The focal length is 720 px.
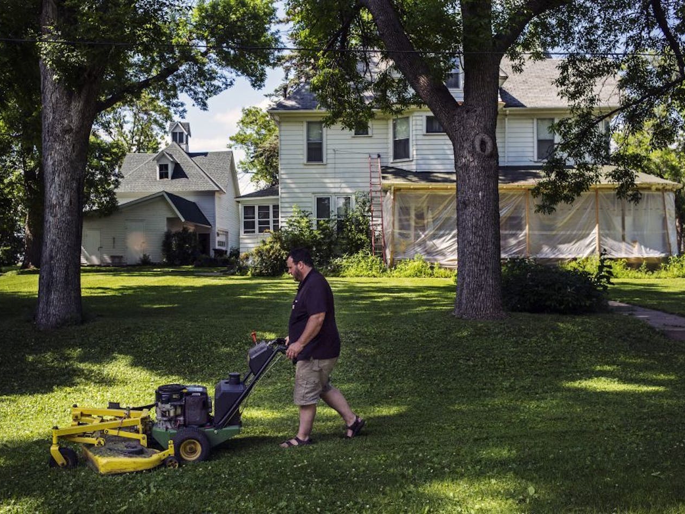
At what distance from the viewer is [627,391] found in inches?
343

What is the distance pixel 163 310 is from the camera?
1499 centimetres

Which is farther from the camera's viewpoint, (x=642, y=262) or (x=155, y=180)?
(x=155, y=180)

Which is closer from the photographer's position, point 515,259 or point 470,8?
point 470,8

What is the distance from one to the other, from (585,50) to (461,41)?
3.56 meters

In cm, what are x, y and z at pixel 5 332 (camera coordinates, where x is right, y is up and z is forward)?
(-578, -129, 1220)

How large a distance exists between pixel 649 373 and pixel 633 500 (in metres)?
5.38

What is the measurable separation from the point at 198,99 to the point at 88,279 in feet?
37.8

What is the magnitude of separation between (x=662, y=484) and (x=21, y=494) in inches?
184

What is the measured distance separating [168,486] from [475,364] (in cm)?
578

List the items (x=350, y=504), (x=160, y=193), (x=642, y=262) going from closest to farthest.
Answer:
(x=350, y=504) < (x=642, y=262) < (x=160, y=193)

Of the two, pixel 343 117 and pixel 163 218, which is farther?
pixel 163 218

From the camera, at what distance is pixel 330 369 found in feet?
21.5

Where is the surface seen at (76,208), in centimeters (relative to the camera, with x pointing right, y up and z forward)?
(-481, 88, 1287)

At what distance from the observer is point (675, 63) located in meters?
14.3

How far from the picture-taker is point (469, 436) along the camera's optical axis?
673 centimetres

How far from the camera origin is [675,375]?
954 centimetres

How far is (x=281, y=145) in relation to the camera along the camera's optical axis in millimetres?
28207

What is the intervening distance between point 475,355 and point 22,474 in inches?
256

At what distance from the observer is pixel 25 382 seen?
10.1m

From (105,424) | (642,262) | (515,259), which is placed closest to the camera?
(105,424)

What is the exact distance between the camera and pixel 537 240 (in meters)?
25.2

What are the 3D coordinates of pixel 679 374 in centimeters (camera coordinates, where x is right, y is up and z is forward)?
(447, -156, 956)
